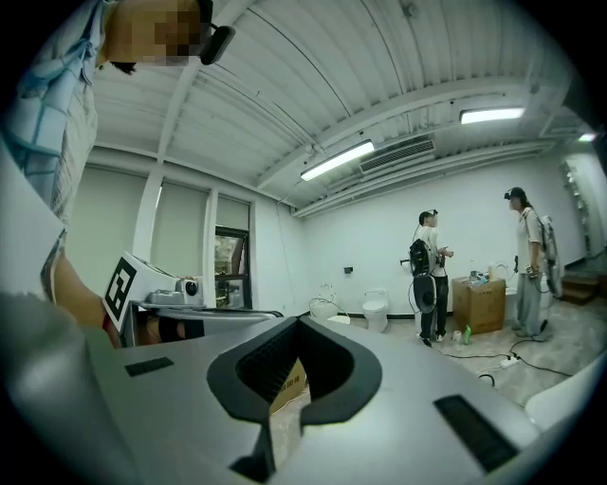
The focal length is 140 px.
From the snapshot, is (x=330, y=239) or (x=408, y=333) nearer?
(x=408, y=333)

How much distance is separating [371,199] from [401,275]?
160.6cm

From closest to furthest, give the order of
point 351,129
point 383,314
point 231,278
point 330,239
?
point 351,129, point 383,314, point 231,278, point 330,239

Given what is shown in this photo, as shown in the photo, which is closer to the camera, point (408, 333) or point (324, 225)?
point (408, 333)

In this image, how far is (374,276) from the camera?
257.0 centimetres

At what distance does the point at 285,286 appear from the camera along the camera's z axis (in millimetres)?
2925

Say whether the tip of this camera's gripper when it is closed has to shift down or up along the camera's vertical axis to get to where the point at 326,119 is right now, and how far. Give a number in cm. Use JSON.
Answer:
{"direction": "up", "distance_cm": 164.6}

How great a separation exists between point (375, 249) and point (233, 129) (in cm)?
302.6

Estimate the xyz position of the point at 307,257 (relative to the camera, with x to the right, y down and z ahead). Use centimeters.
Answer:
(20.3, 26.8, 360.7)

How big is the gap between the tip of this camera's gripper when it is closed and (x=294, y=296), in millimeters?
3148

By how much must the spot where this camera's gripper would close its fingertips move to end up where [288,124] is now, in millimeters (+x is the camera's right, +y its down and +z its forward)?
(-128, -1569, 1344)

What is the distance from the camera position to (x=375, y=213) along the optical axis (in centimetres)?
263.7

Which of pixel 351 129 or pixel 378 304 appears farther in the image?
pixel 378 304

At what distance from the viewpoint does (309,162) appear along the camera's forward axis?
2.199m

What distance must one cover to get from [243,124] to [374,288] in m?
3.381

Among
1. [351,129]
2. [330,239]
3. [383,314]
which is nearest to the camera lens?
[351,129]

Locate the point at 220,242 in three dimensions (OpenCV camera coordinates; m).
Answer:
(-1.416, -0.067, 2.369)

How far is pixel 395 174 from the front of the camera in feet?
6.540

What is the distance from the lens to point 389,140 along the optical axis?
5.315 feet

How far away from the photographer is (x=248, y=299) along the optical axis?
2.531m

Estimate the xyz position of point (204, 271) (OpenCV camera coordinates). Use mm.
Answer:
(-1433, 372, 1907)

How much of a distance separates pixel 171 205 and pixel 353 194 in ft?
10.352

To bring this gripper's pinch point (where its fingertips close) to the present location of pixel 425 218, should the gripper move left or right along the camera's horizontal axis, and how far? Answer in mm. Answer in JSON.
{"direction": "right", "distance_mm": 1695}

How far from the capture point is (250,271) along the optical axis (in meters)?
2.577

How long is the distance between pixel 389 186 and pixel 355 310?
2603 millimetres

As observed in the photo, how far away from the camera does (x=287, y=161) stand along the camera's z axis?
78.46 inches

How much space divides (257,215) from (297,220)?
1.164 metres
